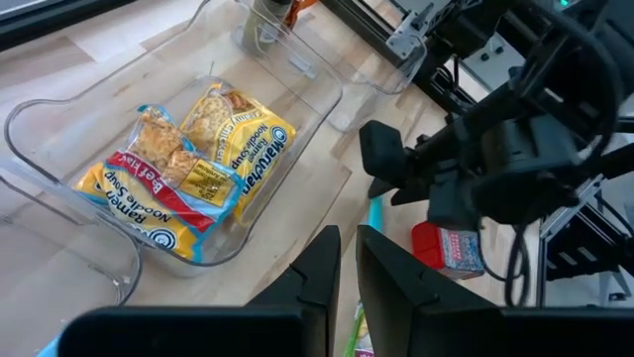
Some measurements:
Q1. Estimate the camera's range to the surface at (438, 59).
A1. 0.582 meters from the camera.

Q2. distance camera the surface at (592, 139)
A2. 0.244 meters, roughly.

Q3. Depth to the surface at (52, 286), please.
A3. About 0.253 meters from the camera.

